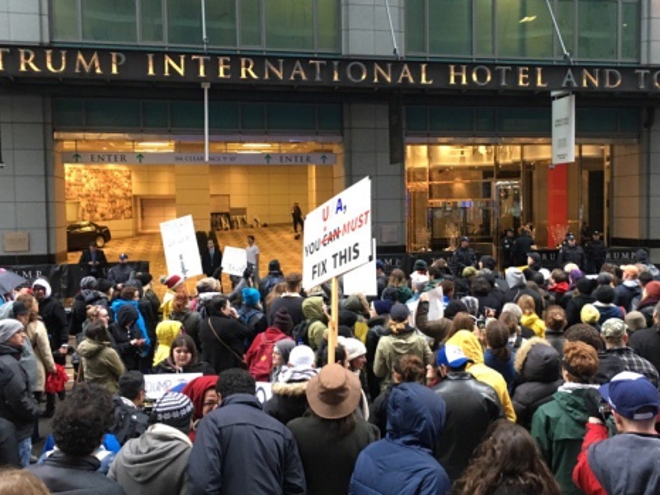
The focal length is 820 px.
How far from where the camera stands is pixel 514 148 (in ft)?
90.6

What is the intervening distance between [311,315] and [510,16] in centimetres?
1781

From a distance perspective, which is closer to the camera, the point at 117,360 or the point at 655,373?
the point at 655,373

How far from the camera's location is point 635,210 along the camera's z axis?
2625 cm

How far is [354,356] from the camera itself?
24.1ft

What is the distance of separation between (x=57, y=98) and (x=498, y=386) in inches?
744

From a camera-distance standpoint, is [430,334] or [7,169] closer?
[430,334]

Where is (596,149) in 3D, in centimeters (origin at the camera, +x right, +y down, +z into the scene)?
(910, -334, 2768)

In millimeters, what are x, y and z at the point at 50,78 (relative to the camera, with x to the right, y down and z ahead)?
(-6919, -4187, 20786)

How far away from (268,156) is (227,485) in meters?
18.8

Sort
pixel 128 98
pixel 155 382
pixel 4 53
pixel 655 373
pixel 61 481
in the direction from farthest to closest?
pixel 128 98 > pixel 4 53 > pixel 155 382 > pixel 655 373 > pixel 61 481

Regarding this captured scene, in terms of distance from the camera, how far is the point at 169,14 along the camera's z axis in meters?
22.8

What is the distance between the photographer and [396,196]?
951 inches

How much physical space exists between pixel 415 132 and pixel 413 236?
4.04 m

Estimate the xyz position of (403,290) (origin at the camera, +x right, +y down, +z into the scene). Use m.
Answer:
(1.10, 0.64, 12.26)

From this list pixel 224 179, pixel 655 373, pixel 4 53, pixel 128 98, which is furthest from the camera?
pixel 224 179

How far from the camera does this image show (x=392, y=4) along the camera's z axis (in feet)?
77.8

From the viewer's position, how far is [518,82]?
2200 centimetres

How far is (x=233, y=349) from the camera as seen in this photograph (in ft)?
31.9

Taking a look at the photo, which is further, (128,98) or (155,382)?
(128,98)

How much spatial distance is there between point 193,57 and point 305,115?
4581mm

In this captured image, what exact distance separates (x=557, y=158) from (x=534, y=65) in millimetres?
2601

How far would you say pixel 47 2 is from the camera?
21.8m
